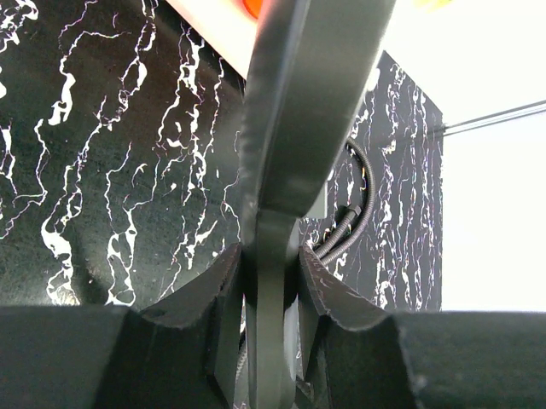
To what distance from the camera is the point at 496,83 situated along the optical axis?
0.77 meters

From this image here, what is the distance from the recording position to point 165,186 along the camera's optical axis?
1.160ft

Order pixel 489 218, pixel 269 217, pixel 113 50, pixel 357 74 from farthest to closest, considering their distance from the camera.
pixel 489 218
pixel 113 50
pixel 269 217
pixel 357 74

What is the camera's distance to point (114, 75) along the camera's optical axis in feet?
1.08

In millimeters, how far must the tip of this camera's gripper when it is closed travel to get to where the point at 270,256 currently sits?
33

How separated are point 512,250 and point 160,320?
89.0cm

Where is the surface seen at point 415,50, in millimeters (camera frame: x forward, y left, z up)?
(710, -305, 339)

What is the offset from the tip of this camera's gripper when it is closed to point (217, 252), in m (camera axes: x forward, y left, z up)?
(0.238, 0.064, -0.033)

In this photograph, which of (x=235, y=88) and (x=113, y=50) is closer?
(x=113, y=50)

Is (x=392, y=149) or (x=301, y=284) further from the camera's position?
(x=392, y=149)

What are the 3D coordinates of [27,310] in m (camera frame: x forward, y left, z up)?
(0.034, 0.026, -0.011)

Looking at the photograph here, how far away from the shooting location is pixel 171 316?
0.229 ft

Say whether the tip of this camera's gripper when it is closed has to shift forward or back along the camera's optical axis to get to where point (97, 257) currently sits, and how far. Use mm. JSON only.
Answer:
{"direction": "forward", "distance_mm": 153}

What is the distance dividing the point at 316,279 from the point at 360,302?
0.062 feet

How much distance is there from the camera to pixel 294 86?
0.08 meters

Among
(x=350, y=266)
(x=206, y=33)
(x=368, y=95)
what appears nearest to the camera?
(x=206, y=33)

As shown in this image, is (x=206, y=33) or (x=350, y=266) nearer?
(x=206, y=33)

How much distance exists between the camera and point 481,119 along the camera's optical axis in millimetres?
880

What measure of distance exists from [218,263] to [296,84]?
0.213ft

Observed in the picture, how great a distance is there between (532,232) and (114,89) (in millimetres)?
855

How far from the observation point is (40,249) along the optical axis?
274 millimetres

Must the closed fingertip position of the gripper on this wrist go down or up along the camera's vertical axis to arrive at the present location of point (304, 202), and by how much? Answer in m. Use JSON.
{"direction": "up", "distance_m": 0.021}

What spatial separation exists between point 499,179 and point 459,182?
0.306ft

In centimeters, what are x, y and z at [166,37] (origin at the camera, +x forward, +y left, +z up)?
(37.1, 12.1, 19.2)

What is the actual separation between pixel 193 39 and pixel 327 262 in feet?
1.16

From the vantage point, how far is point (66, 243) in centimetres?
28.7

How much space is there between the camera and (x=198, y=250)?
1.218 ft
